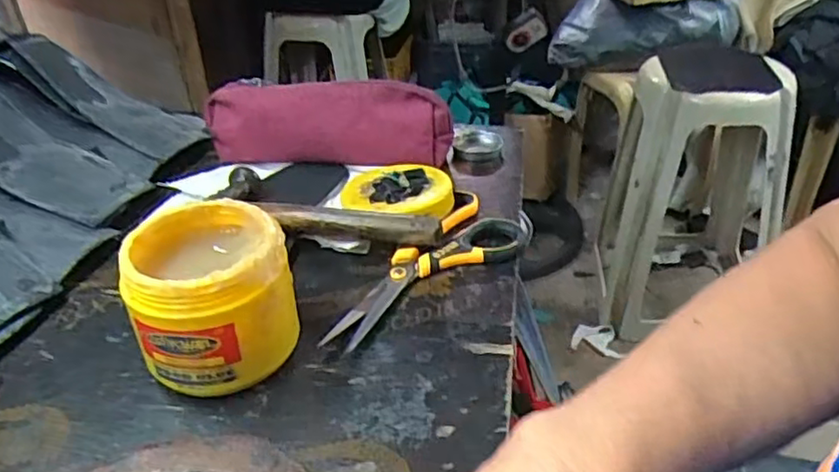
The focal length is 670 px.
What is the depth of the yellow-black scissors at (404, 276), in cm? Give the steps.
Edge pixels: (318, 345), (531, 221)
Physical span across the view ≈ 18.2 cm
Apparent span = √((531 - 318)² + (345 - 221)²) = 246 px
Depth = focal length × physical span / apparent span = 670 × 18.2 / 246 = 49.6 cm
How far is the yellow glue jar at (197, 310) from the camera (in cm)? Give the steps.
Edge pixels: (208, 200), (208, 397)
Physical span across the view ≈ 12.2 cm
Apparent span = 397 - 200 = 197 px
Depth = focal length × physical span / apparent span = 670 × 12.2 / 197 = 41.5 cm
